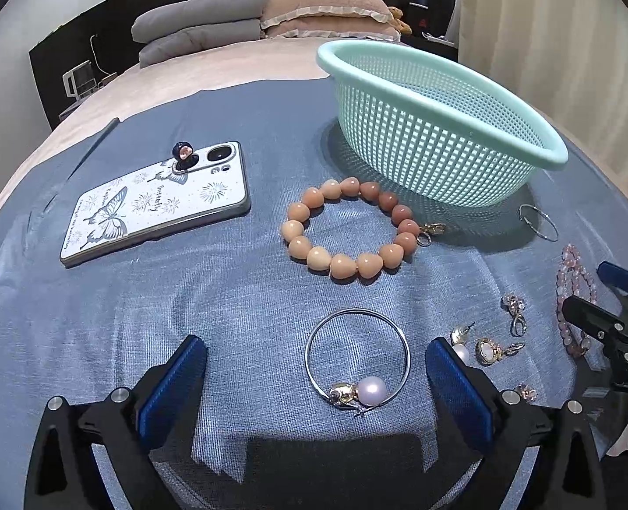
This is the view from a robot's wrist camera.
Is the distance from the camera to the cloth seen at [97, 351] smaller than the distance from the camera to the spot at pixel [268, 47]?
Yes.
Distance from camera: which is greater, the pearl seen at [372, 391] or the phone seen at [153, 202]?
The phone.
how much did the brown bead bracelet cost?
i can't tell its price from the photo.
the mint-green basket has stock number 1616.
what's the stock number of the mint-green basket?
it's 1616.
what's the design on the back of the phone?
it has butterflies and flower-like line drawings on a white background.
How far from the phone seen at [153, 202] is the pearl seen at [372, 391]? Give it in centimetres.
17.6 centimeters.
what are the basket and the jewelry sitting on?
they're sitting on a blue-grey cloth spread over the bed.
